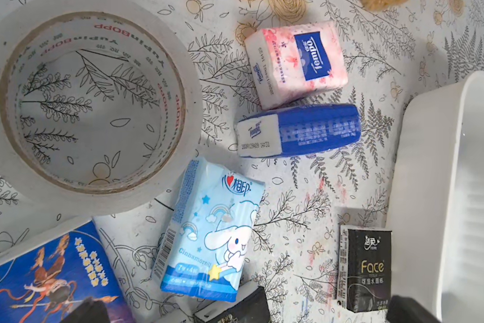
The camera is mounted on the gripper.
Prompt: From the camera's angle, does the translucent tape roll head right if it's pushed away from the black packet near (x=364, y=243)?
Response: no

Prompt: To get the translucent tape roll more centred, should the arm rotate the camera a bit right?
Response: no

Prompt: If a perception system reported the black packet near (x=364, y=243)'s side relative to the gripper in the camera view without error, which side would it report, right or left?
Response: right

